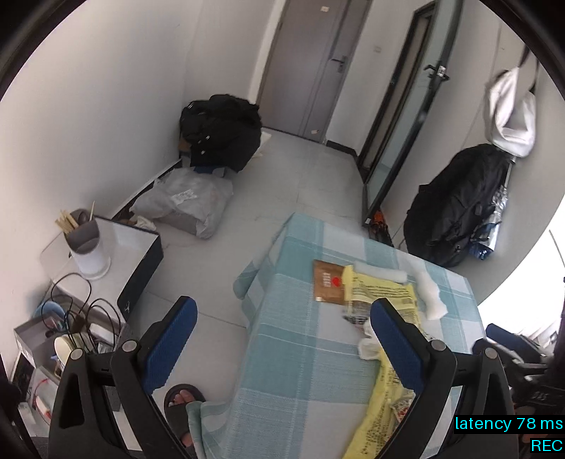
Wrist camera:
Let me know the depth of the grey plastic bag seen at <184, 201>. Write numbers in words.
seventy-seven centimetres

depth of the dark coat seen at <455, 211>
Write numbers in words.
forty-seven centimetres

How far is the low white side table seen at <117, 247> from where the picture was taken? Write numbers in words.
fifty-five centimetres

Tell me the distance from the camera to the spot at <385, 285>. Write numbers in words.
twenty-nine centimetres

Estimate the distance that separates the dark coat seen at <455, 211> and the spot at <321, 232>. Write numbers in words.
forty-five centimetres

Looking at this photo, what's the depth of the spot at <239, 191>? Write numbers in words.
one hundred fifteen centimetres

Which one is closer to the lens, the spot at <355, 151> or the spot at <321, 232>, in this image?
the spot at <321, 232>

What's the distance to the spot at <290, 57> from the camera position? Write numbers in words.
one hundred sixty-eight centimetres

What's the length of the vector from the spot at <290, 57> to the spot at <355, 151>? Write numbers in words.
one hundred thirty-one centimetres

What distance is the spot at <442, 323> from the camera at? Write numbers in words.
twenty-seven centimetres

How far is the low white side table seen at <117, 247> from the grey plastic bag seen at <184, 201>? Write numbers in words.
thirty-two centimetres

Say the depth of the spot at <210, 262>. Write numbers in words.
seventy-seven centimetres

